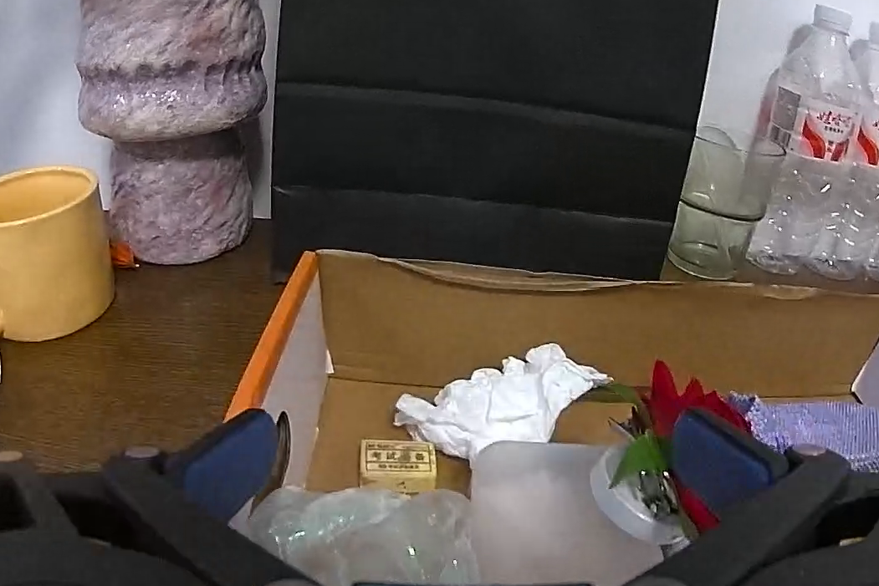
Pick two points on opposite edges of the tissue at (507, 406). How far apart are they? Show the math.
Real size ≈ 8.6 cm
Edge pixels: (417, 439), (601, 372)
Size in pixels = √((601 - 417)² + (439 - 372)²) = 196 px
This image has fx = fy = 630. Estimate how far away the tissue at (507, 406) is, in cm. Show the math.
Depth = focal length × real size / size in pixels = 630 × 8.6 / 196 = 27.6 cm
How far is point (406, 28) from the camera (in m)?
0.331
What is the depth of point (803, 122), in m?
0.421
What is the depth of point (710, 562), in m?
0.064
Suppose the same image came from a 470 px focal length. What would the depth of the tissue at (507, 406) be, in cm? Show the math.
Depth = focal length × real size / size in pixels = 470 × 8.6 / 196 = 20.6 cm
